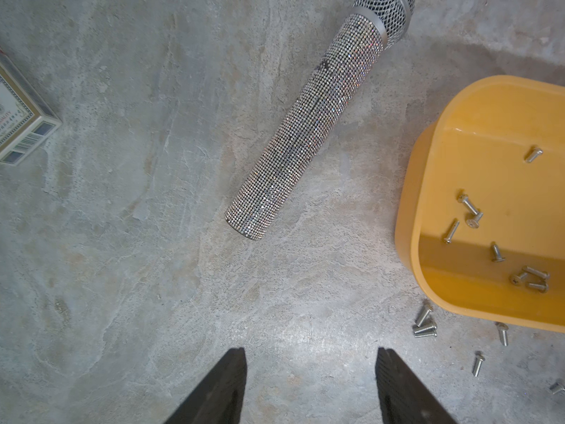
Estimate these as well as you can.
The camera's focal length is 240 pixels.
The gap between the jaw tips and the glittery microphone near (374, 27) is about 0.21 metres.
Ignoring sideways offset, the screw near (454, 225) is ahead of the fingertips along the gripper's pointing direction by 0.14 metres.
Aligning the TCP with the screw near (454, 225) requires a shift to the right.
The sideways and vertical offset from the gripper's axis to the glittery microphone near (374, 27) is 0.05 metres to the right and 0.13 metres up.
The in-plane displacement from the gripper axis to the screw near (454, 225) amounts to 0.14 metres to the right and 0.02 metres down.
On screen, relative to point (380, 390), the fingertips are higher.
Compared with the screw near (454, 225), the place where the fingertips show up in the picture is lower.
